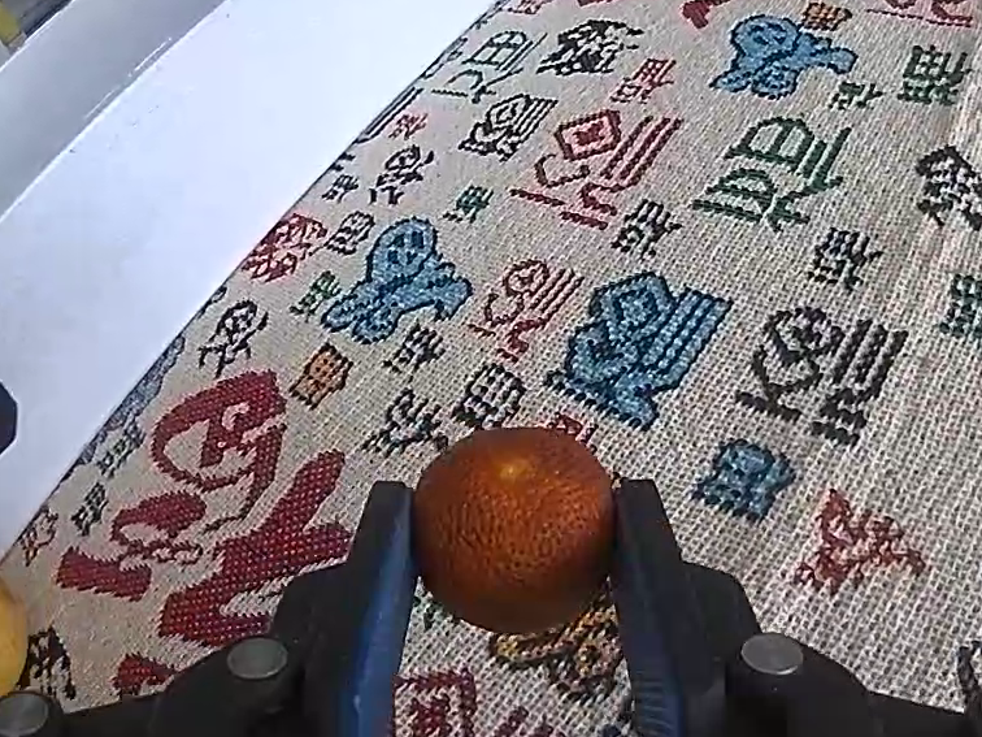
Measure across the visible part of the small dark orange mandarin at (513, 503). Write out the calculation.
True span ≈ 3.0 cm
Endpoints: (513, 429), (513, 632)
Apparent span = 632 - 429 = 203 px
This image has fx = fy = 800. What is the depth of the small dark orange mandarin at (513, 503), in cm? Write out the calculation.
Distance from the camera = focal length × true span / apparent span = 800 × 3.0 / 203 = 11.8 cm
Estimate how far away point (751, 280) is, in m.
0.236
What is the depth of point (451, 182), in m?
0.327
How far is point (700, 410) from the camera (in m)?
0.214
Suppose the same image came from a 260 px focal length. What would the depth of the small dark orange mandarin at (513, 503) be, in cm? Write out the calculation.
Distance from the camera = focal length × true span / apparent span = 260 × 3.0 / 203 = 3.8 cm
